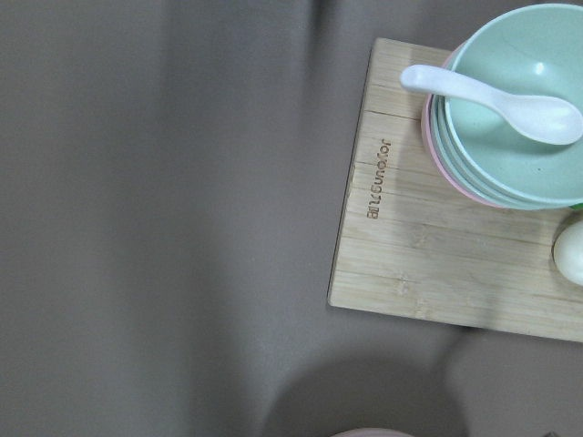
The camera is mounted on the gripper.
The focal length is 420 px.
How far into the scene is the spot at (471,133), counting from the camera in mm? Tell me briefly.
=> The spot at (471,133) sits about 315 mm away.
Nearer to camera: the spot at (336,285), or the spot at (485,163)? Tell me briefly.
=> The spot at (485,163), by the look of it.
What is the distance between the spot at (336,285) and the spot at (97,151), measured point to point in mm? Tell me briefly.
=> approx 243 mm
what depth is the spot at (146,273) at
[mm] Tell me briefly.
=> Maybe 382 mm.
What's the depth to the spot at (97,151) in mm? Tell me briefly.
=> The spot at (97,151) sits about 372 mm away.
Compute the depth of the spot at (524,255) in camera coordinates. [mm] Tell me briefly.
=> Estimated at 384 mm.
